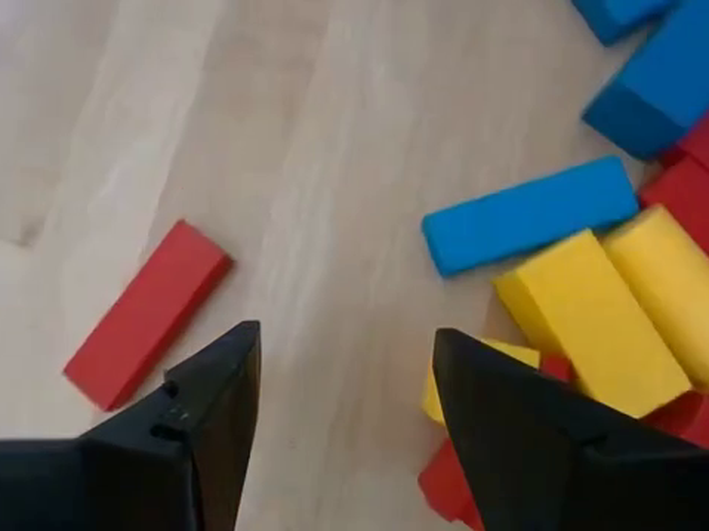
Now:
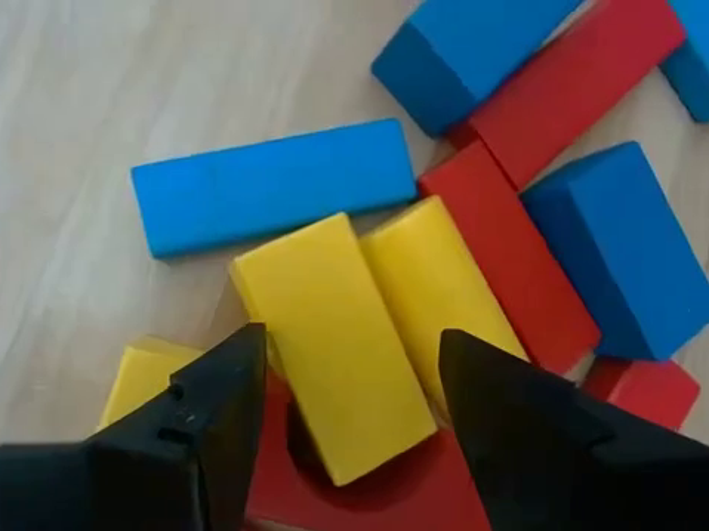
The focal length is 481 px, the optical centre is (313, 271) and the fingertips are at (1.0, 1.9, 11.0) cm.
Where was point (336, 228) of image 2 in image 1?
[586, 240]
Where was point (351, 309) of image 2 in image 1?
[608, 299]
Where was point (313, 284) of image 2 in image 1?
[575, 283]
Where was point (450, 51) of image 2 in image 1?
[656, 97]
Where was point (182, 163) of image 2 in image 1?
[459, 209]
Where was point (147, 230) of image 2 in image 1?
[436, 258]
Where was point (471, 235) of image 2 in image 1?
[695, 232]
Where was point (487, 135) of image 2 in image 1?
[697, 152]
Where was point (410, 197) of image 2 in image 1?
[635, 210]
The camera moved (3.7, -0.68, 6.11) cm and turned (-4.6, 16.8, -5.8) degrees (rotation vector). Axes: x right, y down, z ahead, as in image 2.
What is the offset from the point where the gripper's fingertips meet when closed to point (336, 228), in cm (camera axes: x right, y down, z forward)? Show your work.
Same point in image 1: (586, 240)
Lens distortion: small
Without the rotation = (586, 240) rotated by (4.6, -16.8, 5.8) degrees = (427, 225)
Parallax in x = 427 − 336 = 91 px
Pixels from centre = 427 − 313 = 114 px
Depth = (focal length × move right − pixels from centre × move ahead) ÷ parallax = (481 × 3.7 − 114 × 6.11) ÷ 91 = (1779.7 − 696.54) ÷ 91 = 1083.16 ÷ 91 = 11.9 cm
Right of the camera = (x − centre x) × depth ÷ focal length = (336 − 313) × 11.9 ÷ 481 = 0.6 cm
Down from the camera = (y − centre y) × depth ÷ focal length = (228 − 271) × 11.9 ÷ 481 = -1.1 cm
From the fingertips = (right, down, depth) − fingertips = (0.6, -1.1, 11.9) − (1.0, 1.9, 11.0) = (-0.4, -3.0, 0.9) cm
Between the fingers? no
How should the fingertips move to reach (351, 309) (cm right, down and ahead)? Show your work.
Same point in image 1: (608, 299)
Lens distortion: small
Without the rotation = (608, 299) rotated by (4.6, -16.8, 5.8) degrees = (437, 279)
Parallax in x = 437 − 351 = 86 px
Pixels from centre = 437 − 313 = 124 px
Depth = (focal length × move right − pixels from centre × move ahead) ÷ parallax = (481 × 3.7 − 124 × 6.11) ÷ 86 = (1779.7 − 757.64) ÷ 86 = 1022.06 ÷ 86 = 11.9 cm
Right of the camera = (x − centre x) × depth ÷ focal length = (351 − 313) × 11.9 ÷ 481 = 0.9 cm
Down from the camera = (y − centre y) × depth ÷ focal length = (309 − 271) × 11.9 ÷ 481 = 0.9 cm
From the fingertips = (right, down, depth) − fingertips = (0.9, 0.9, 11.9) − (1.0, 1.9, 11.0) = (-0.1, -1.0, 0.9) cm
Between the fingers? maybe
